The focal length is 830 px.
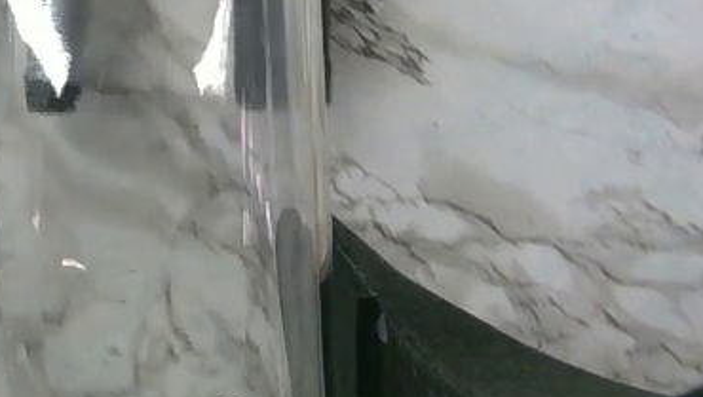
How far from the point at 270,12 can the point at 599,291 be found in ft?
0.815

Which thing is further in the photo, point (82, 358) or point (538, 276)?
point (538, 276)

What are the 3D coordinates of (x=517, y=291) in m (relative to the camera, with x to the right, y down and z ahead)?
(0.060, 0.034, 0.335)

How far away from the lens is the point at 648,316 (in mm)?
334

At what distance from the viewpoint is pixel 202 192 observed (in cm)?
11.0

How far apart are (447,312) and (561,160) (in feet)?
0.804

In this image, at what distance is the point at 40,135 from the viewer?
10.5 centimetres

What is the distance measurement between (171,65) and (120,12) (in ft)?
0.034

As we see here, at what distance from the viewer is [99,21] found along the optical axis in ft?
0.353

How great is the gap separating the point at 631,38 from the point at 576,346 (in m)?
0.118

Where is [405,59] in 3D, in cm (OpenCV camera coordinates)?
(2.1, -5.6, 33.9)

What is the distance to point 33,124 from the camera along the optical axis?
0.345 feet

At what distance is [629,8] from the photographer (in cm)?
33.8

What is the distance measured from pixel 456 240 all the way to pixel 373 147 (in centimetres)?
4.8

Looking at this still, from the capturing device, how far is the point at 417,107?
338mm

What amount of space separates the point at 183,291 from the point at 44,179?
0.078ft

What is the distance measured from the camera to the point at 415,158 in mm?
338

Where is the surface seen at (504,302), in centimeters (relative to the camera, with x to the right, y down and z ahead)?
(5.6, 3.9, 33.5)

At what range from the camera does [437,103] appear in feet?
1.110

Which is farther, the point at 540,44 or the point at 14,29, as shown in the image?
the point at 540,44
